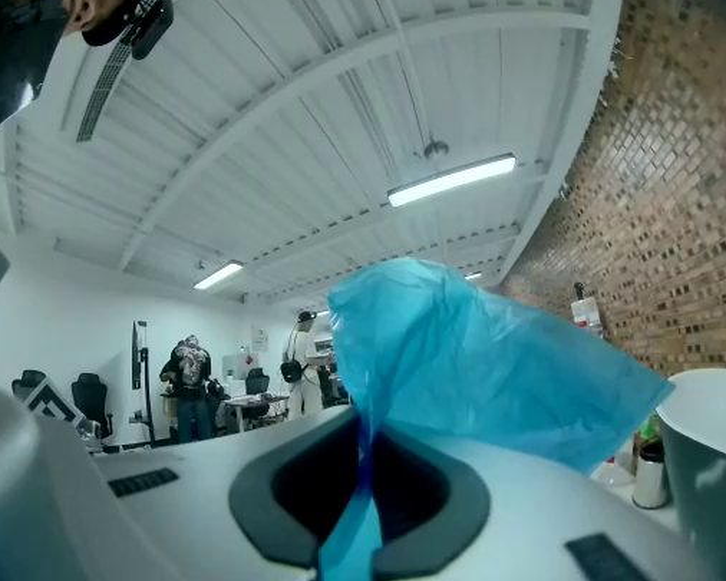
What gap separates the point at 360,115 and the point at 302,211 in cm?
128.4

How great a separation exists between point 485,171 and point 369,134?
3.265ft

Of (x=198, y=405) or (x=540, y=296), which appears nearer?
(x=198, y=405)

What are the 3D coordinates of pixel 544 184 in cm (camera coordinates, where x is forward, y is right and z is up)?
(186.8, 202.9, 122.5)

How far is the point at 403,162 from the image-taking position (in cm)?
191.0

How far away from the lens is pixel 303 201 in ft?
7.424

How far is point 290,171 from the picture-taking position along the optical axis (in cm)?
185.0

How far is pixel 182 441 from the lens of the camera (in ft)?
5.382

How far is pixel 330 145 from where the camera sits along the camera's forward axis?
1658 millimetres

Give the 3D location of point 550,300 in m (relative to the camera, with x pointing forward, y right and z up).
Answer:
(2.380, 2.548, -0.105)

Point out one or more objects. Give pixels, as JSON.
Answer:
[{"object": "bag", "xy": [477, 363]}]

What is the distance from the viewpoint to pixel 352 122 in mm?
1478

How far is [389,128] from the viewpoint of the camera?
1.552 metres

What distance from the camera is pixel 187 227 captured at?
219.0cm

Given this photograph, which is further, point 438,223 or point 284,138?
point 438,223

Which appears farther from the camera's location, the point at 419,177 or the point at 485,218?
the point at 485,218

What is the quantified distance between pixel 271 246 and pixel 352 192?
4.792 ft

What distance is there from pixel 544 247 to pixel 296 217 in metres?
3.162
